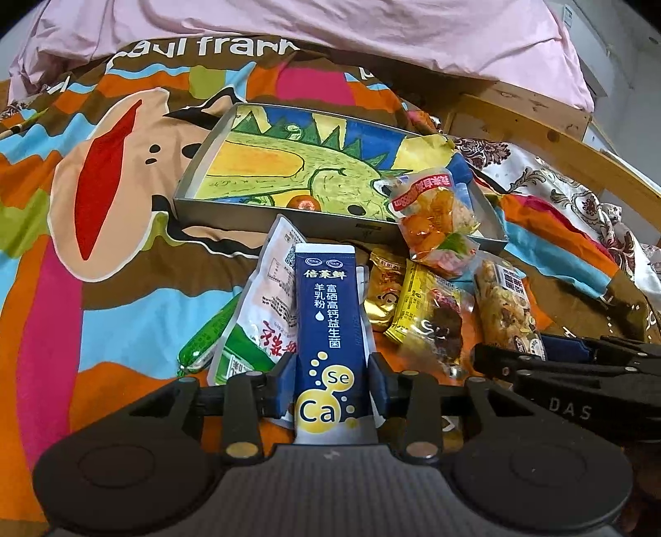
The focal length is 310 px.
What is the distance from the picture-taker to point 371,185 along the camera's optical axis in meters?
0.367

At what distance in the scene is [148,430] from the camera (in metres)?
0.058

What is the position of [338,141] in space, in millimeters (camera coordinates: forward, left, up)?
(417, -8, 216)

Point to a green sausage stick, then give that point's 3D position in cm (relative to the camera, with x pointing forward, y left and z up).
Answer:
[204,337], at (16.2, 7.3, -2.8)

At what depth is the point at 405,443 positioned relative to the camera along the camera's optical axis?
61mm

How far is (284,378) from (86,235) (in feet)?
0.715

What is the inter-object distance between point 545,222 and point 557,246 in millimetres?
40

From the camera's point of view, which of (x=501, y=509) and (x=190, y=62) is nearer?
(x=501, y=509)

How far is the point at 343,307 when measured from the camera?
0.177 m

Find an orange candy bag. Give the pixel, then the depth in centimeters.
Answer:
[433,215], 25.7 centimeters

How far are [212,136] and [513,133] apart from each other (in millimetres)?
581

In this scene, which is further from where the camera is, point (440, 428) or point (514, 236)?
point (514, 236)

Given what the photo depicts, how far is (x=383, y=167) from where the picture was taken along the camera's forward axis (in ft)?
1.327

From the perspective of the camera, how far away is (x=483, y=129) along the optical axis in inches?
23.16

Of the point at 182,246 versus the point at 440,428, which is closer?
the point at 440,428

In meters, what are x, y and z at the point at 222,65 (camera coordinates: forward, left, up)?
(0.398, 0.188, 0.379)

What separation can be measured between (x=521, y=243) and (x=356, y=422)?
0.329 meters

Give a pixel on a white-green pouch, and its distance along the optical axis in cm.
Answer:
(256,314), 16.7 cm

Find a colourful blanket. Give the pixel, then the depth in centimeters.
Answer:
[82, 269], 17.2 centimeters

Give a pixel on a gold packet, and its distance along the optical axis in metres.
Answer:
[386, 289], 0.225 metres

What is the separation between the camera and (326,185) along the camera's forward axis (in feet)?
1.138

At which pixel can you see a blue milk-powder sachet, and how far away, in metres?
(328, 326), 0.168 metres

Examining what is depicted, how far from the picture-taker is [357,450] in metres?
0.060
